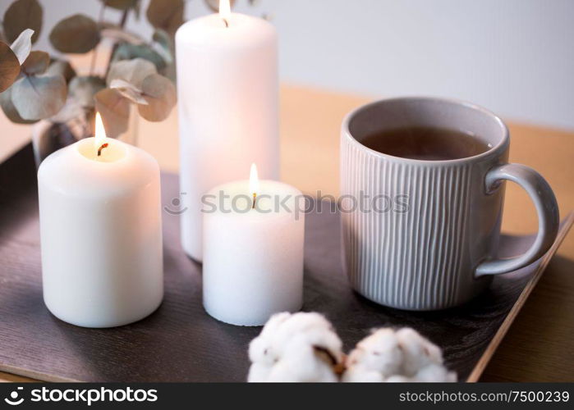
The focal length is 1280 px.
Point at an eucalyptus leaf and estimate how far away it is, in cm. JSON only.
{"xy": [39, 96], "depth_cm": 77.9}
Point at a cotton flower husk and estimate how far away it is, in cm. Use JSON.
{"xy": [396, 358], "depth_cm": 62.6}
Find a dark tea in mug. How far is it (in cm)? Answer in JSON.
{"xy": [426, 143], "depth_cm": 77.7}
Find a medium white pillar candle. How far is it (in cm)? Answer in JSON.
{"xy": [100, 232], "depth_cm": 71.1}
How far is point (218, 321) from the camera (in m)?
0.742
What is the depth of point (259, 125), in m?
0.773
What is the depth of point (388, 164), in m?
0.710
